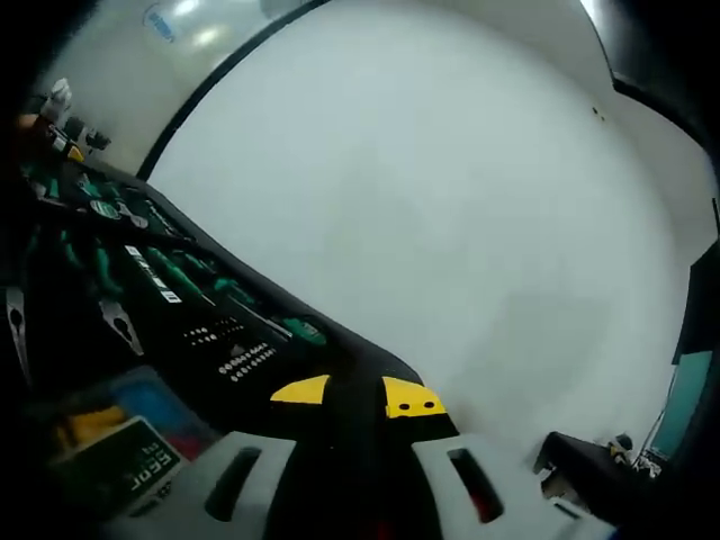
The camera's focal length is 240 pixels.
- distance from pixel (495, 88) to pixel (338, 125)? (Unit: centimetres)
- ~63.8 centimetres
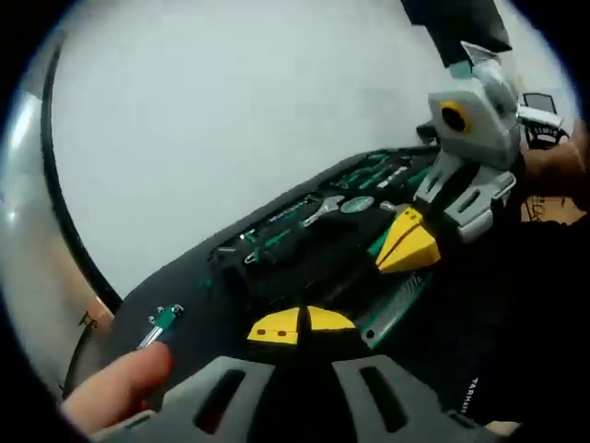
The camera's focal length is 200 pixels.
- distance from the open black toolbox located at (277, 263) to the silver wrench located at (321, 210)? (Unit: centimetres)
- ~13.3 centimetres
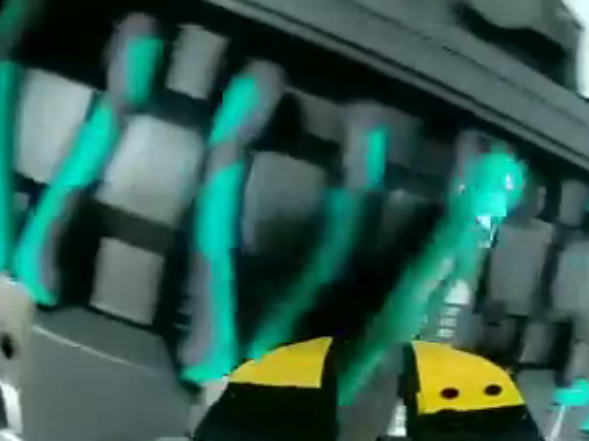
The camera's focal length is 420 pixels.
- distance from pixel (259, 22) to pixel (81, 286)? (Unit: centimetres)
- ~9.9 centimetres
